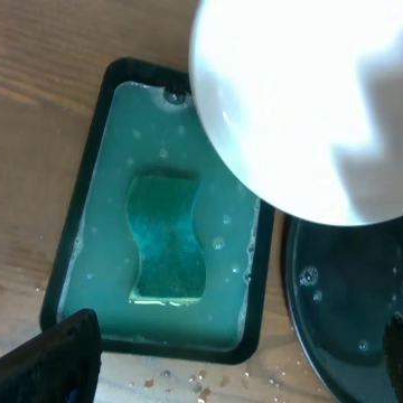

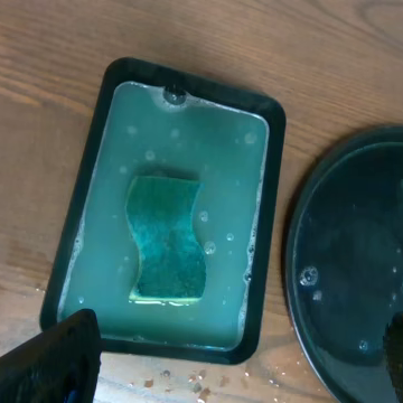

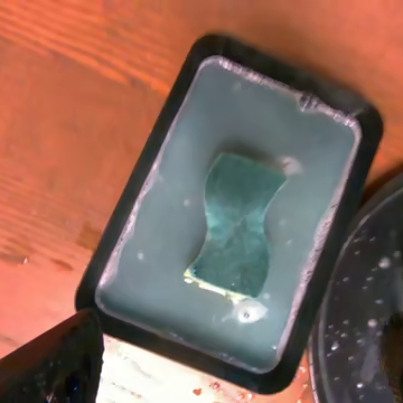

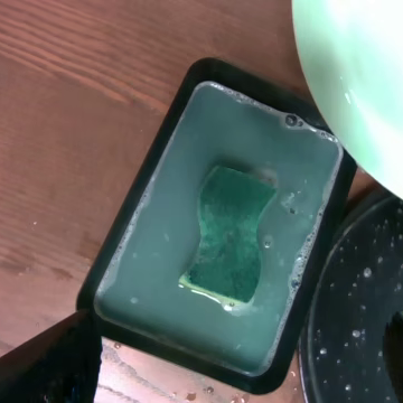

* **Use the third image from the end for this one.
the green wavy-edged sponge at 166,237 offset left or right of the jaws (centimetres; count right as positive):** -7
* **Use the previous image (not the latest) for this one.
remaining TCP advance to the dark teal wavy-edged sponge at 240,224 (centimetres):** 20
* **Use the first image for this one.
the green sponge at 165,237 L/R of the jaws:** left
